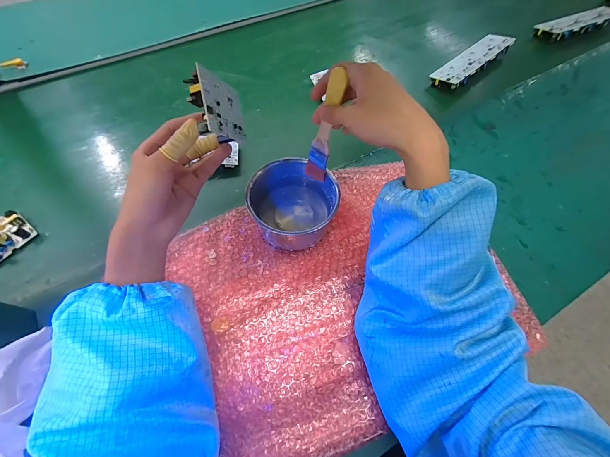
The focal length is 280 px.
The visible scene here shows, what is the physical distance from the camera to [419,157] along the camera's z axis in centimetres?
25.4

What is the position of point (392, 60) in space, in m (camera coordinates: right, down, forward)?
(0.206, -0.395, 0.662)

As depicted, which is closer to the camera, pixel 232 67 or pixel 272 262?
pixel 272 262

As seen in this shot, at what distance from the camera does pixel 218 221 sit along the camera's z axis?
0.415m

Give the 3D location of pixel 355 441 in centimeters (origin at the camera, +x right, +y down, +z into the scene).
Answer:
(5.5, 23.2, 30.8)

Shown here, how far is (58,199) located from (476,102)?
2.586 feet

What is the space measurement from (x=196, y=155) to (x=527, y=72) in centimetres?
90.6

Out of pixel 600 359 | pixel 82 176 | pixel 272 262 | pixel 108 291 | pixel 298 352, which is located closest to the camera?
pixel 108 291

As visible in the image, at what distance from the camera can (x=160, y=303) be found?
255mm

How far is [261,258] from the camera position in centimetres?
39.6

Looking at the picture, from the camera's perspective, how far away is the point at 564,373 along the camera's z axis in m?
1.051

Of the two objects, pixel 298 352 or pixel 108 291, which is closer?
pixel 108 291

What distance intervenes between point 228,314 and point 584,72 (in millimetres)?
905

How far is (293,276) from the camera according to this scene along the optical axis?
38.2cm

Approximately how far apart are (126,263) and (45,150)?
17.09 inches

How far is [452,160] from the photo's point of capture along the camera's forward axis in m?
0.521

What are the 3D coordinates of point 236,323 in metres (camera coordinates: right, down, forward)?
(-0.085, 0.119, 0.353)

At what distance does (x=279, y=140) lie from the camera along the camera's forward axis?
540 millimetres

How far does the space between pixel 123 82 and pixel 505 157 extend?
77.0 centimetres

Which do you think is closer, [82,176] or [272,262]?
[272,262]

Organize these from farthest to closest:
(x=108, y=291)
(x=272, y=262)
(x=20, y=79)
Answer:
(x=20, y=79) > (x=272, y=262) > (x=108, y=291)

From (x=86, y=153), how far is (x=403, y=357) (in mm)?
613

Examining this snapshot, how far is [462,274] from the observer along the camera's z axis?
26.0 centimetres
